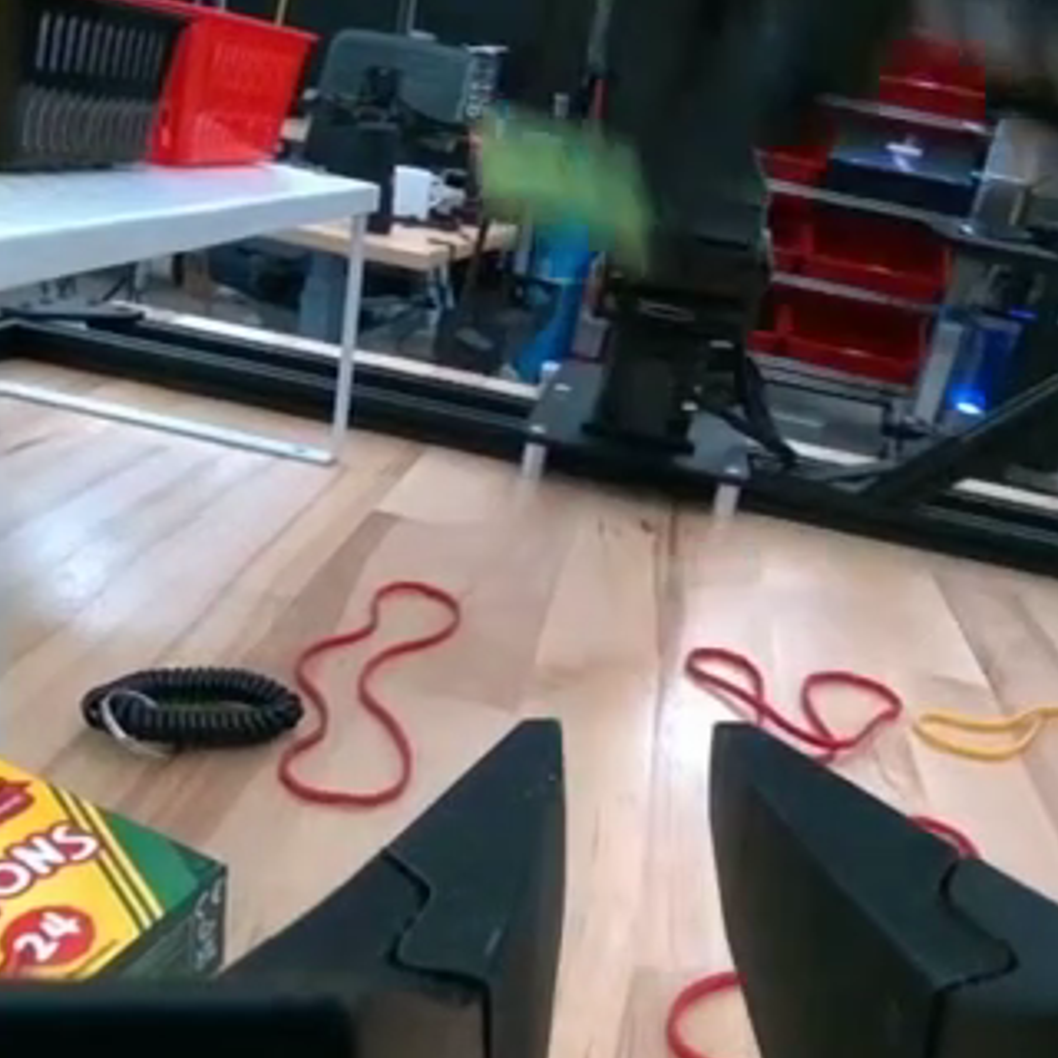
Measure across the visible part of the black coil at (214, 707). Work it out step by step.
Real span ≈ 5.9 cm
Edge pixels: (84, 715), (299, 702)
Apparent span = √((299 − 84)² + (715 − 702)²) = 215 px
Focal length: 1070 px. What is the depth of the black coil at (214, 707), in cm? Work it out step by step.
Distance = focal length × real span / apparent span = 1070 × 5.9 / 215 = 29.4 cm
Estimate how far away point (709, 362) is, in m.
0.590
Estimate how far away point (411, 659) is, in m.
0.376
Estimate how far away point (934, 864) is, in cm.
7.3
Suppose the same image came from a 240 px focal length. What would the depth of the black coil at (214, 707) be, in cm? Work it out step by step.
Distance = focal length × real span / apparent span = 240 × 5.9 / 215 = 6.6 cm
